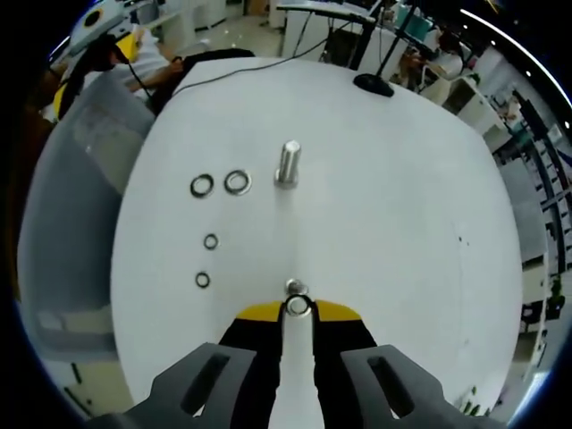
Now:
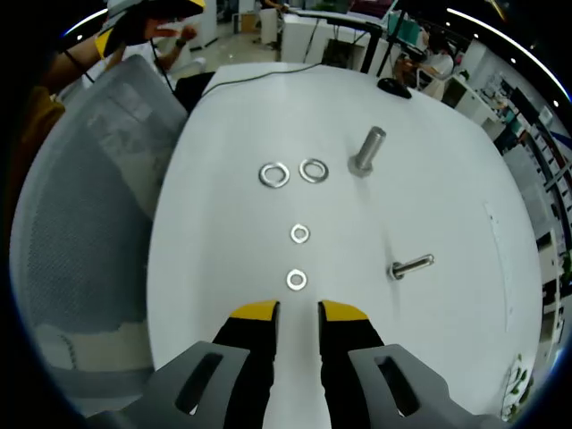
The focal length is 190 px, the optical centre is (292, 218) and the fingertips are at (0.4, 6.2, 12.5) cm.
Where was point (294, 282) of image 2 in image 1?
[201, 283]
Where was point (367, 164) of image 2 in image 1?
[290, 178]
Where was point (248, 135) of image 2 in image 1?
[192, 144]
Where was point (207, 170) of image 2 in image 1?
[155, 179]
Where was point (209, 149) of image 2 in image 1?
[160, 158]
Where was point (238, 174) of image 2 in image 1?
[174, 185]
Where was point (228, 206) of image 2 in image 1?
[164, 212]
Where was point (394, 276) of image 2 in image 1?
[290, 294]
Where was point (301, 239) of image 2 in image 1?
[211, 247]
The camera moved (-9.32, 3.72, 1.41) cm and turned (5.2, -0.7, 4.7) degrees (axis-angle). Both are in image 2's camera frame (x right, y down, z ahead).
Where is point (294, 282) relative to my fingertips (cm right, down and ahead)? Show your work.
Match in image 1: (201, 283)
Lens distortion: too large to triangulate
Depth by eye ≈ 16.4 cm
Right of the camera ≈ 0.2 cm
Down from the camera ≈ 5.7 cm
From the fingertips = (right, down, depth) - fingertips = (0.2, 5.7, 16.4) - (0.4, 6.2, 12.5) = (-0.2, -0.5, 3.9) cm
Between the fingers? no
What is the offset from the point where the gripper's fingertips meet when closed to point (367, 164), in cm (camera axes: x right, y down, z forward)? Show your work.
Match in image 1: (290, 178)
Lens distortion: too large to triangulate
Depth by eye ≈ 20.9 cm
Right of the camera ≈ 9.0 cm
Down from the camera ≈ -6.4 cm
From the fingertips = (right, down, depth) - fingertips = (9.0, -6.4, 20.9) - (0.4, 6.2, 12.5) = (8.6, -12.6, 8.4) cm
Between the fingers? no
